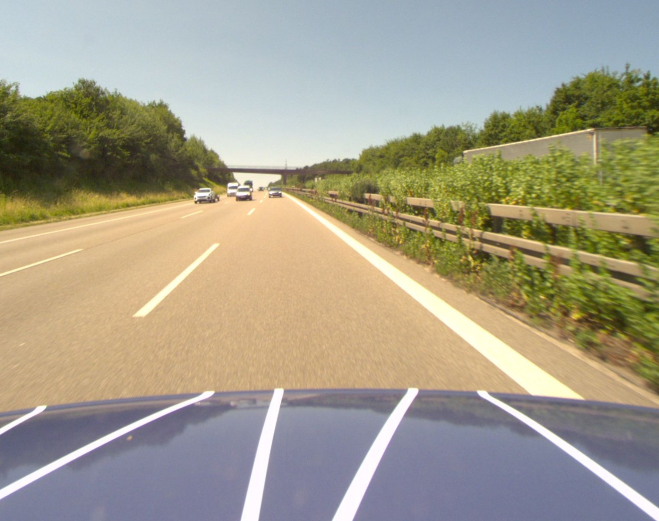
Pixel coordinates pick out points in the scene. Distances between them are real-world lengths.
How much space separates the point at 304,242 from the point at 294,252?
151 centimetres

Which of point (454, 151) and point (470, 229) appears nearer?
point (470, 229)

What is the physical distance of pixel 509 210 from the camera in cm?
676

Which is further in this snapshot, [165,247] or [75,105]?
[75,105]

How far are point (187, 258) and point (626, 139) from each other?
2019 cm

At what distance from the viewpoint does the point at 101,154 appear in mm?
40434

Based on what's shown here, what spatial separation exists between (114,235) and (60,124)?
28.5 metres

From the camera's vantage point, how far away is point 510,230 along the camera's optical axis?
20.1 ft

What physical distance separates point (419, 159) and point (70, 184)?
61.6 metres

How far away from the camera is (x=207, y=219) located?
20418 millimetres

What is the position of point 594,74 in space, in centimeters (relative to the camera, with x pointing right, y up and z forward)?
(2437, 1743, 3791)

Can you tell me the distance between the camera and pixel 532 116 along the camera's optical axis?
144ft

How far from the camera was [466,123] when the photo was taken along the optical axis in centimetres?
6181

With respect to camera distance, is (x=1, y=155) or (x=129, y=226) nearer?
(x=129, y=226)

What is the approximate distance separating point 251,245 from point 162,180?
6026cm

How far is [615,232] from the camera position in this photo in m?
4.41

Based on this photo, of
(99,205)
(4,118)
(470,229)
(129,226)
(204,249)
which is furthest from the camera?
(99,205)

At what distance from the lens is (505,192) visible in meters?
6.78

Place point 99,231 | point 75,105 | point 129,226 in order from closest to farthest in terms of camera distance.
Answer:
point 99,231 → point 129,226 → point 75,105

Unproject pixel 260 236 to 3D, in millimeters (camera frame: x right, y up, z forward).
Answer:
(-2395, 814, 13077)

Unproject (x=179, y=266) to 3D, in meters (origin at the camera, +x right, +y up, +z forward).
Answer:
(-3.31, -0.12, 8.42)

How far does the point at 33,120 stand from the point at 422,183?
107ft

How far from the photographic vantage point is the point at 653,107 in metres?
31.0
